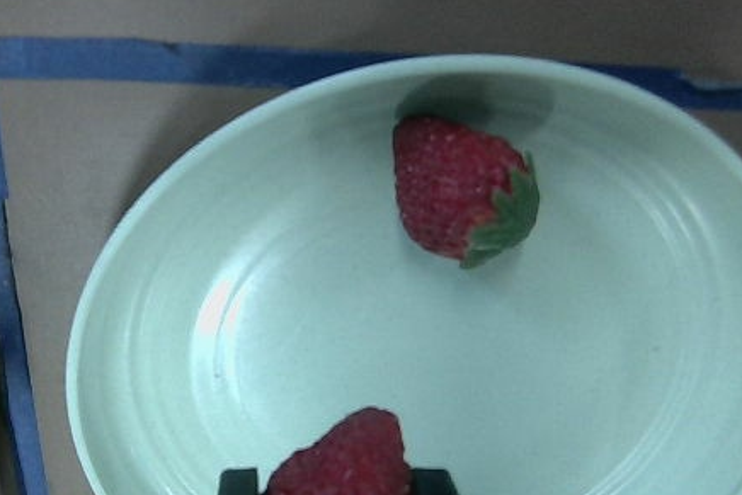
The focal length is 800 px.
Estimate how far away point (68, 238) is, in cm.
21.7
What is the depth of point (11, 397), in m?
0.247
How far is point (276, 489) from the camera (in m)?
0.142
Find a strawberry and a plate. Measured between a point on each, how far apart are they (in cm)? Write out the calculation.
Strawberry: at (465, 186), depth ≈ 17.6 cm
Plate: at (601, 381), depth ≈ 23.1 cm
Difference across the image ≈ 7.1 cm
Depth difference = 23.1 − 17.6 = 5.5 cm
Distance = √(difference across the image² + depth difference²) = √(7.1² + 5.5²) = 9.0 cm
